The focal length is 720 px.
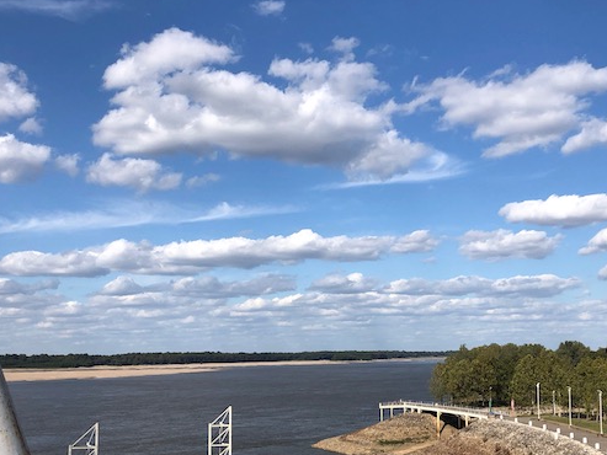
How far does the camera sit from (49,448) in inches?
2695

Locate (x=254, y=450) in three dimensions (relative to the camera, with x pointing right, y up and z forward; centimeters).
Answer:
(-486, -2216, 7013)

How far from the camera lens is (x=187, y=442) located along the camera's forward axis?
73471 millimetres

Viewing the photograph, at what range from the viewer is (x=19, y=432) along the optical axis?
282cm

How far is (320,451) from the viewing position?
2835 inches

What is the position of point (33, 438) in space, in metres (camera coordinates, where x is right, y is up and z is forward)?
(-29.14, -22.90, 77.61)

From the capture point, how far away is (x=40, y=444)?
70.7 meters

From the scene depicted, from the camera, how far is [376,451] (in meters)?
73.1

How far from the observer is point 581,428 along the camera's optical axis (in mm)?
65853

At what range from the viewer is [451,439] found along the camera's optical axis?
75228 mm

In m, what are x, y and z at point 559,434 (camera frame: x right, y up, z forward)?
(20.55, -16.63, 55.92)

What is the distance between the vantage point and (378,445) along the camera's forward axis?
75734 millimetres
